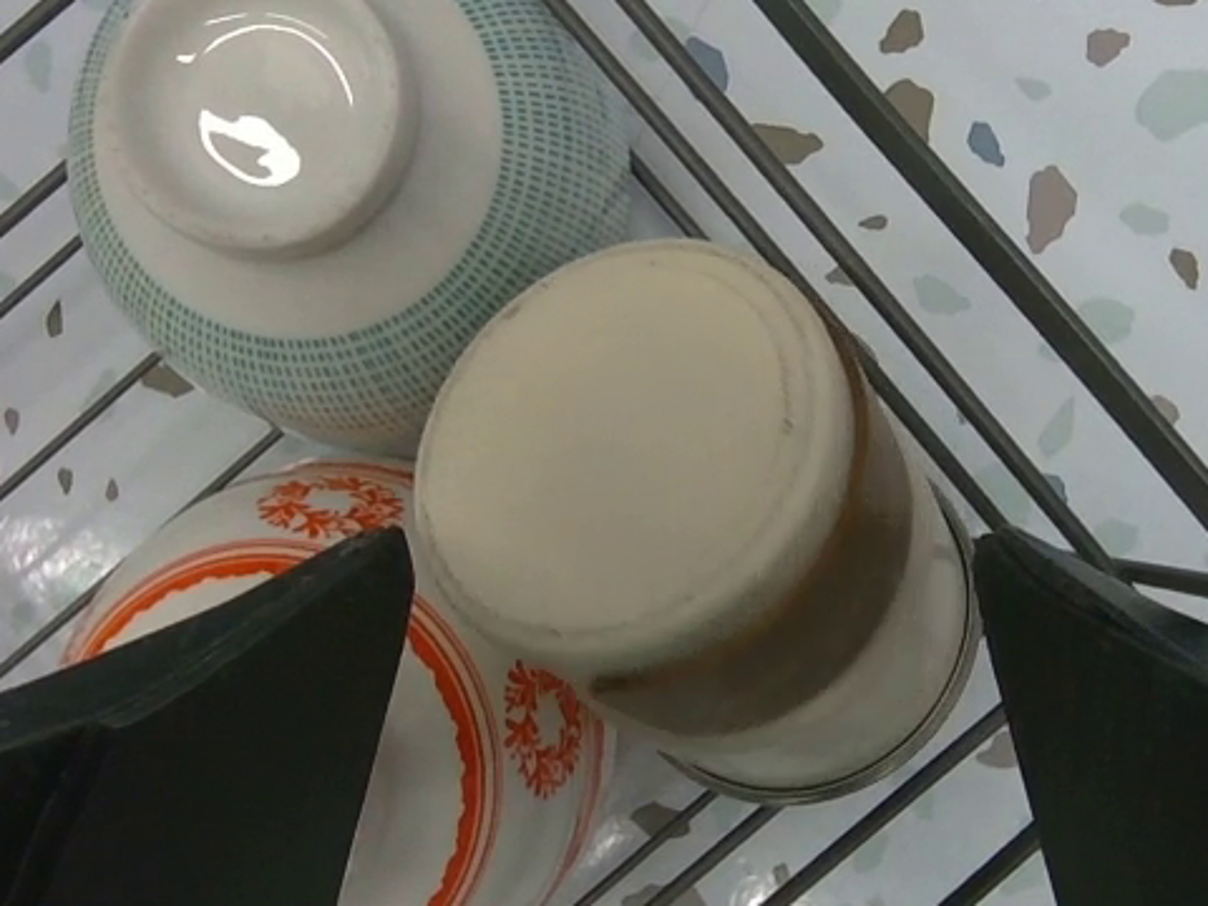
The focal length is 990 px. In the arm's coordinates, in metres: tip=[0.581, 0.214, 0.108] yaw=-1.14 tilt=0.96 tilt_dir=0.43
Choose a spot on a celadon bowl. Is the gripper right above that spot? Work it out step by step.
Celadon bowl: pixel (338, 154)
Where the gripper would land: (687, 552)
Gap right in the picture ≈ -0.055 m
Gap up in the picture ≈ 0.063 m
Picture right, in the arm's axes = (cos(yaw), sin(yaw)) = (cos(-1.14), sin(-1.14)) = (0.418, -0.909)
Picture up, in the arm's axes = (-sin(yaw), cos(yaw)) = (0.909, 0.418)
Move = gap right * picture right + gap up * picture up = -0.055 * (0.418, -0.909) + 0.063 * (0.909, 0.418) = (0.034, 0.076) m
Target = tip + move = (0.581, 0.214) + (0.034, 0.076) = (0.615, 0.290) m
Length of the move = sqrt(0.034^2 + 0.076^2) = 0.083 m
Lined up (within 0.02 m)? 0.083 >= 0.02, so no
